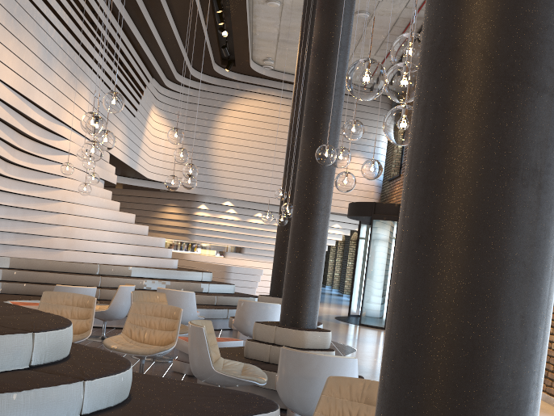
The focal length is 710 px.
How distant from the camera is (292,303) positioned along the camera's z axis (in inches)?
270

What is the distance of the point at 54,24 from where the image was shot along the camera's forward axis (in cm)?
931

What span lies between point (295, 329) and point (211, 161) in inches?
505

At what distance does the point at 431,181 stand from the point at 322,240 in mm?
5341

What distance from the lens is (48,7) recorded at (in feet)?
29.5

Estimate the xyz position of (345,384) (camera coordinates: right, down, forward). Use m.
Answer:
(0.38, 0.99, 3.92)

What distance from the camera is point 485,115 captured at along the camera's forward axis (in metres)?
1.56

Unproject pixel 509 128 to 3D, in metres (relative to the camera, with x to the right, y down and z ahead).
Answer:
(0.49, -0.17, 1.54)

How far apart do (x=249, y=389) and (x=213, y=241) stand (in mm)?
13517

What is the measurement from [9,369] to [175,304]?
20.7 ft

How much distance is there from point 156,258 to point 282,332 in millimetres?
6014

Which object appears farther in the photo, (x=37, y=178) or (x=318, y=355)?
(x=37, y=178)

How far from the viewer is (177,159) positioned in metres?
7.70

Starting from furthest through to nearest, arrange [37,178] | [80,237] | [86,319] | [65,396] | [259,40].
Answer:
1. [259,40]
2. [80,237]
3. [37,178]
4. [86,319]
5. [65,396]

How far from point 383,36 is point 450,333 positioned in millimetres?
14418

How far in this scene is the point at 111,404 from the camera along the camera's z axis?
3.39 m

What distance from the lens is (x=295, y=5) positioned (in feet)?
46.1

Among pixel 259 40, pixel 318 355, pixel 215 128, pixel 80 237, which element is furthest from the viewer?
pixel 215 128

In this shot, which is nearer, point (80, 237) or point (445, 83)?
point (445, 83)

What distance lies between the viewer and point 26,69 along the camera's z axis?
839 cm

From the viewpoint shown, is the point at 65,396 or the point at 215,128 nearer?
the point at 65,396

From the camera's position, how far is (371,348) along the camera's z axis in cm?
1175

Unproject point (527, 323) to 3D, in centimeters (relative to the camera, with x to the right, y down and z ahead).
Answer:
(55, 25, 154)
